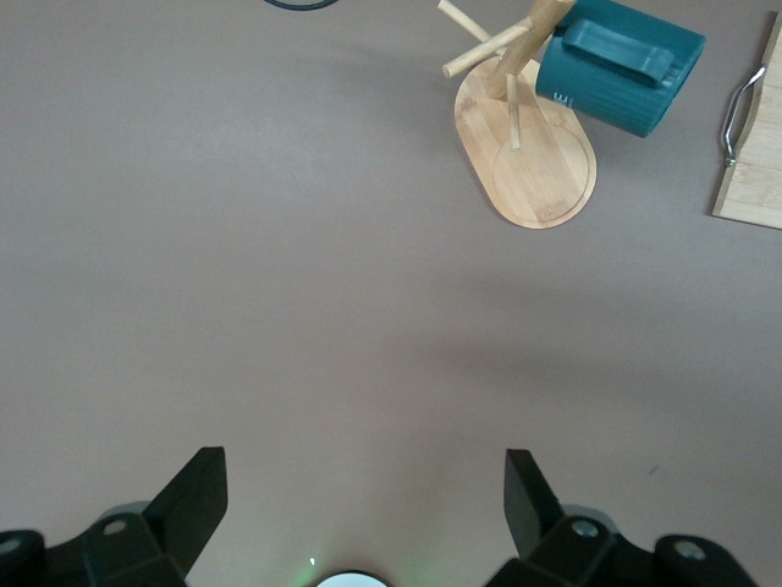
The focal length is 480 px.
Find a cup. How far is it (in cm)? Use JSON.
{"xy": [623, 73], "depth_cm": 34.0}
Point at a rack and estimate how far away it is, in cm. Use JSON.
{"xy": [538, 171], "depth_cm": 58.9}
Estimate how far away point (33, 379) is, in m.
0.677
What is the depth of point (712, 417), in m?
0.652
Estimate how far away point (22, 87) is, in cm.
60.1
